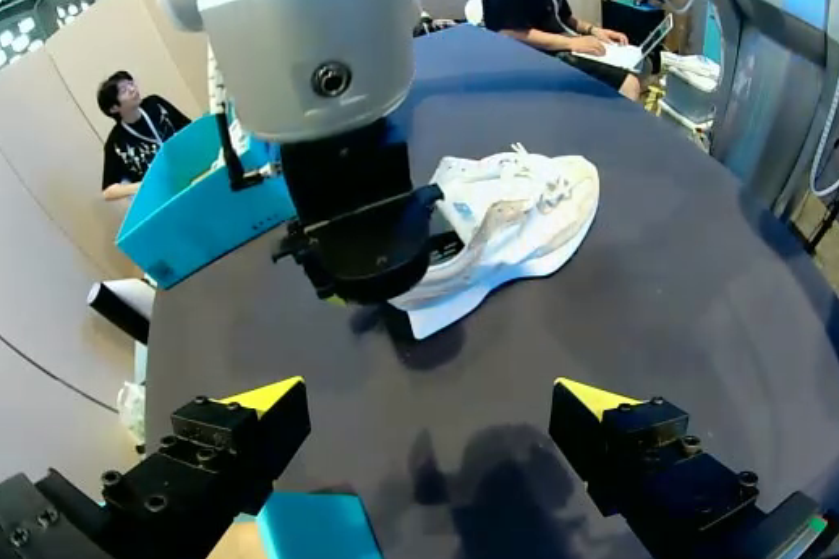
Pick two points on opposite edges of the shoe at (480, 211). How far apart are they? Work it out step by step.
Physical span ≈ 13.5 cm
Opposite edges: (453, 157), (514, 279)
Apparent span = √((514 - 453)² + (279 - 157)²) = 136 px
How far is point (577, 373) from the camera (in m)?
0.284
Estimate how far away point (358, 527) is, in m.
0.219
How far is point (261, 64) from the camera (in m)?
0.101
